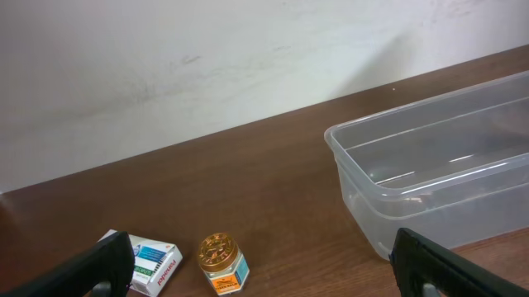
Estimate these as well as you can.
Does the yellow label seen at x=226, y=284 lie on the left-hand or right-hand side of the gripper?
Left
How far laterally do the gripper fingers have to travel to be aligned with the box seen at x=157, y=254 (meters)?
Left by 0.122 meters
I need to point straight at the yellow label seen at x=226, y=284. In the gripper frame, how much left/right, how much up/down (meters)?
Left by 0.037 meters / down by 0.162 meters
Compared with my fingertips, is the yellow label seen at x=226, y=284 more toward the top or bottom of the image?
Bottom
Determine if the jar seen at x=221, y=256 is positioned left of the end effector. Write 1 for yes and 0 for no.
1
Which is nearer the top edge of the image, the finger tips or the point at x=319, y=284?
The finger tips
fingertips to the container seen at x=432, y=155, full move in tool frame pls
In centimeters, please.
Right by 21.7 centimeters / down by 8.8 centimeters / forward by 23.8 centimeters
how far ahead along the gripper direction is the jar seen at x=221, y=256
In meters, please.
0.111 meters
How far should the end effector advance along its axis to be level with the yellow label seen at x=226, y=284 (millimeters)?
106 millimeters
